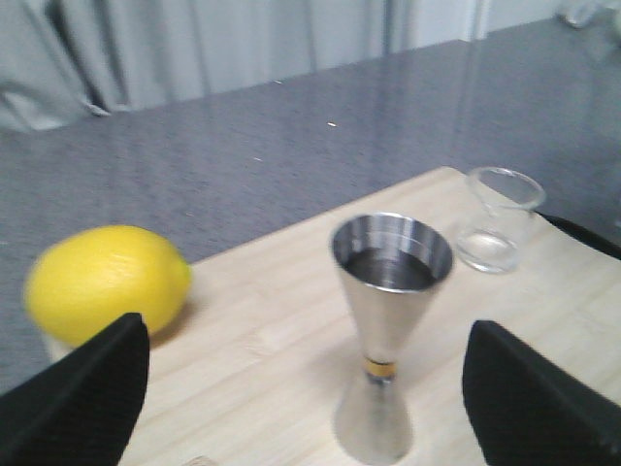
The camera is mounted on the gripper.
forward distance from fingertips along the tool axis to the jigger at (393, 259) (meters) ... 0.09
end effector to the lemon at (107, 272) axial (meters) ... 0.13
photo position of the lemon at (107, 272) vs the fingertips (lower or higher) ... higher
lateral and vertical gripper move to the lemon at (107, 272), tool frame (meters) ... left by 0.10, down by 0.04
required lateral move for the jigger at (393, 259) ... right
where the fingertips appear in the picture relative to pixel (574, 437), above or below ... above
